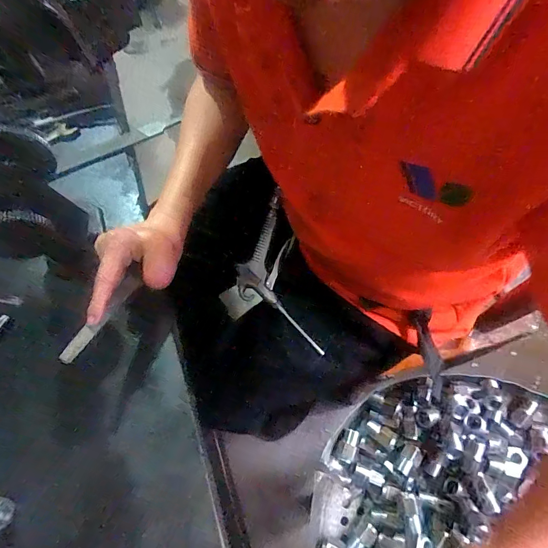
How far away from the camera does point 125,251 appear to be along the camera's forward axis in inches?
13.70

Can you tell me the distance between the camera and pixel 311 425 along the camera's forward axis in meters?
0.865

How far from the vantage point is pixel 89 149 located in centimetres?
51.6

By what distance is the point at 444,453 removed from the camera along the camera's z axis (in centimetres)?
44.3

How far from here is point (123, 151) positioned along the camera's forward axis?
50.8 cm

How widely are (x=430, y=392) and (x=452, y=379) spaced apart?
0.060m

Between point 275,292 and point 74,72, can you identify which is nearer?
point 275,292

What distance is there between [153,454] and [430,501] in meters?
0.333

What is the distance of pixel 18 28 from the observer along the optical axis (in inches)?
20.13

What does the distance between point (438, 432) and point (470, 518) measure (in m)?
0.090

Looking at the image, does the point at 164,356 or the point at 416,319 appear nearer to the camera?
the point at 164,356

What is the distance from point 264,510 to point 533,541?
26.10 inches

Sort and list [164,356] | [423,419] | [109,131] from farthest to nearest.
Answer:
[109,131]
[423,419]
[164,356]

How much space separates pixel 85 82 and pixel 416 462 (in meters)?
0.728

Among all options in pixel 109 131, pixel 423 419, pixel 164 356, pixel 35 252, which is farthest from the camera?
pixel 109 131

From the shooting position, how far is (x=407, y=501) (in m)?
0.436

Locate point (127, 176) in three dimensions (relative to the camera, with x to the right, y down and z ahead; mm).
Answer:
(-194, -129, 484)

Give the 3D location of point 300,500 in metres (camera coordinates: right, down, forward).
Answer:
(0.056, 0.489, 0.790)

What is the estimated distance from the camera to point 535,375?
0.866 m

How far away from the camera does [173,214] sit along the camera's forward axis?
398mm

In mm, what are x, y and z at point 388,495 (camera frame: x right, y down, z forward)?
(142, 273, 451)

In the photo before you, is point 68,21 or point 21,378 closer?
point 21,378

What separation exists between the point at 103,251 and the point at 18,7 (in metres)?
0.422
